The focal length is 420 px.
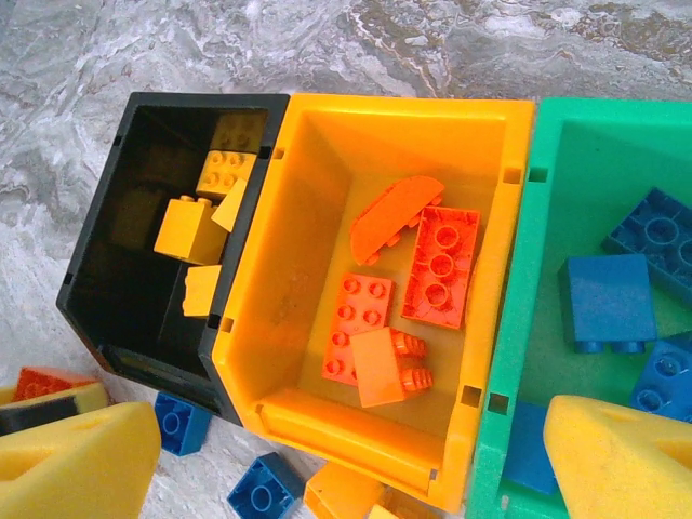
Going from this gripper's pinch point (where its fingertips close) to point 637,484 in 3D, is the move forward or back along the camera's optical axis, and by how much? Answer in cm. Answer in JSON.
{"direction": "back", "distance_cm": 2.7}

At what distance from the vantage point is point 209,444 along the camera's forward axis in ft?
0.912

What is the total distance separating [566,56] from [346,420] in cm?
24.8

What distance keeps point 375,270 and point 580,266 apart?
11.2 cm

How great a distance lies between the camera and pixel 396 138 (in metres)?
0.215

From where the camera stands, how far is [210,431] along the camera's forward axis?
0.280 meters

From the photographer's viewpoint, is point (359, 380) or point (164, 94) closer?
point (359, 380)

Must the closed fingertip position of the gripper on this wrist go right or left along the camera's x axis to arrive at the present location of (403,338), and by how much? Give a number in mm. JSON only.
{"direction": "right", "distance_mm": 23}

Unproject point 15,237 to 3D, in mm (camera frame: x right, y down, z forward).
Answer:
(-320, -22, 403)

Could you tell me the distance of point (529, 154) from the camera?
0.172 metres

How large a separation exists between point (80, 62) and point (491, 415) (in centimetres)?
50.7

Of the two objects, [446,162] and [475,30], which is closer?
[446,162]

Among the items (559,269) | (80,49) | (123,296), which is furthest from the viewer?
(80,49)

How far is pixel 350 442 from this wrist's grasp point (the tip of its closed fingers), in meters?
0.118

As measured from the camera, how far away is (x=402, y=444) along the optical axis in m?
0.199

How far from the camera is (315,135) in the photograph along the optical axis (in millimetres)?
227

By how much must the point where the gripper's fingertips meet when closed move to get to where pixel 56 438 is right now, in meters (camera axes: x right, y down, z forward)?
(-0.052, -0.004, -0.020)

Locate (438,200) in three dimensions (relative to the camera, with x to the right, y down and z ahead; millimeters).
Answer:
(50, -33, 234)

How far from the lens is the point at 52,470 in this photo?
0.208ft

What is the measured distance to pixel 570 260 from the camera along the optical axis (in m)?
0.194

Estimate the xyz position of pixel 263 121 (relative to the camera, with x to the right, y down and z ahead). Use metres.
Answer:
(-0.048, -0.079, 0.241)

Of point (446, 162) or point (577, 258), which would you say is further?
point (446, 162)

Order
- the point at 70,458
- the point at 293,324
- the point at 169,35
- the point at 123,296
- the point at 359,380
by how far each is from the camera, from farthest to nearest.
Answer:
the point at 169,35
the point at 123,296
the point at 293,324
the point at 359,380
the point at 70,458

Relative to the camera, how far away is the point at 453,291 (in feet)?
0.733

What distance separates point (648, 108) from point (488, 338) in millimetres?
105

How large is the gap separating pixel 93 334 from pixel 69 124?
0.265 meters

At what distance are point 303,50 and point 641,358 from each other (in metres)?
0.304
